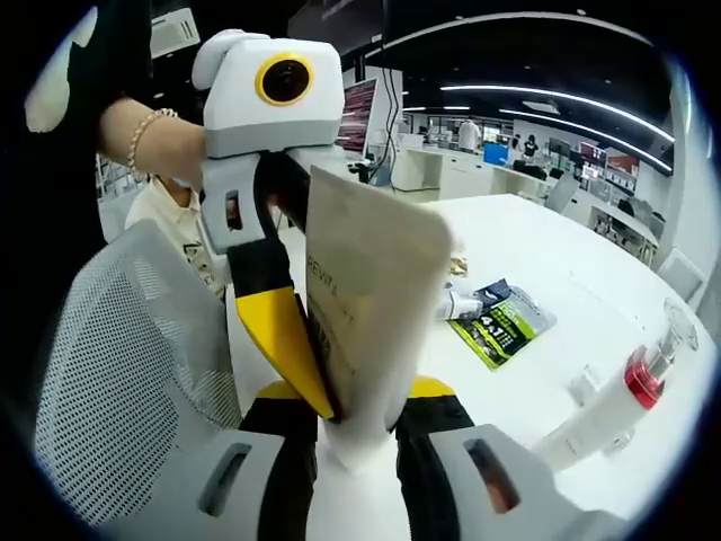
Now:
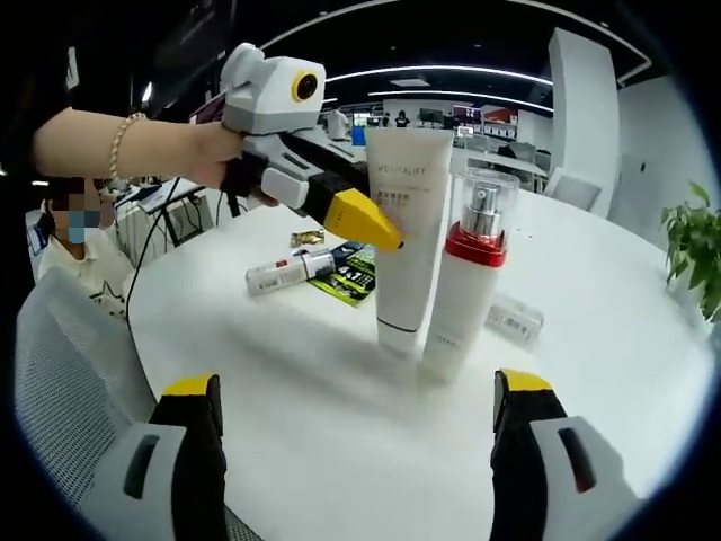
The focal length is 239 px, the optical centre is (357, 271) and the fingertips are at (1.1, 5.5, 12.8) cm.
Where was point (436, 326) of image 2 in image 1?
[572, 432]
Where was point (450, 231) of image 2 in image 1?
[634, 361]
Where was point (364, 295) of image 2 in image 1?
[503, 360]
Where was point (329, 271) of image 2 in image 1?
[472, 317]
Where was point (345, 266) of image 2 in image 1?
[488, 316]
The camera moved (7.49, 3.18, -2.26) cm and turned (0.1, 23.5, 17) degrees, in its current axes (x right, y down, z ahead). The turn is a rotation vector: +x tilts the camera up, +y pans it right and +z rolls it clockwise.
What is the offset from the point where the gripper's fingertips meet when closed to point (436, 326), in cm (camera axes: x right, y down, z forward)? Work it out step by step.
Match in image 1: (572, 432)
Lens distortion: too large to triangulate
Depth ≈ 16.5 cm
Right of the camera ≈ 5.8 cm
Down from the camera ≈ 4.0 cm
From the fingertips = (right, down, depth) − fingertips = (5.8, 4.0, 16.5) − (1.1, 5.5, 12.8) = (4.7, -1.5, 3.7) cm
Between the fingers? no
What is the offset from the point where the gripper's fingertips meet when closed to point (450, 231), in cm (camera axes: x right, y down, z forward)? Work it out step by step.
Match in image 1: (634, 361)
Lens distortion: large, but it mostly cancels out here
With the camera's turn undone = (634, 361) rotated by (-0.1, -23.5, -17) degrees = (482, 287)
Disparity in y = 287 − 231 = 56 px
Pixels from centre = 287 − 271 = 16 px
Depth = (focal length × move down − pixels from centre × move ahead) / disparity = (239 × 3.18 − 16 × (-2.26)) / 56 = (760.02 − (-36.16)) / 56 = 796.18 / 56 = 14.2 cm
Right of the camera ≈ 5.9 cm
Down from the camera ≈ -2.5 cm
From the fingertips = (right, down, depth) − fingertips = (5.9, -2.5, 14.2) − (1.1, 5.5, 12.8) = (4.8, -8.0, 1.4) cm
Between the fingers? no
